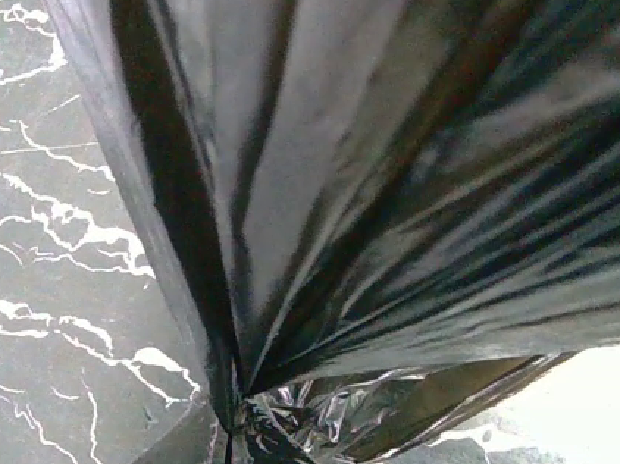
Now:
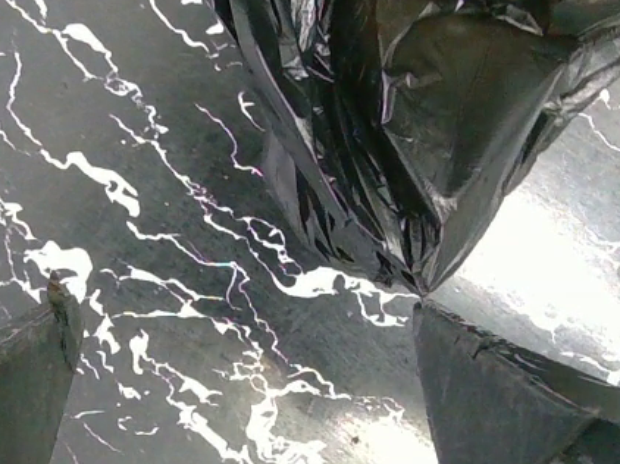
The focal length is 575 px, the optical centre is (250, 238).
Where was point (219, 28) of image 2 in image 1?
hidden
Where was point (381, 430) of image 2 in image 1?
out of view
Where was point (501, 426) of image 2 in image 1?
on the gripper
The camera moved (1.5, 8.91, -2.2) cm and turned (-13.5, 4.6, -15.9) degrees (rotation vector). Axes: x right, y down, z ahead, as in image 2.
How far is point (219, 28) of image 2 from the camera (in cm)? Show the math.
In image 1: hidden, so can't triangulate
Depth ≈ 31.4 cm
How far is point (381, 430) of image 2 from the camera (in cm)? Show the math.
In image 1: out of view, so can't triangulate
Depth ≈ 30.1 cm
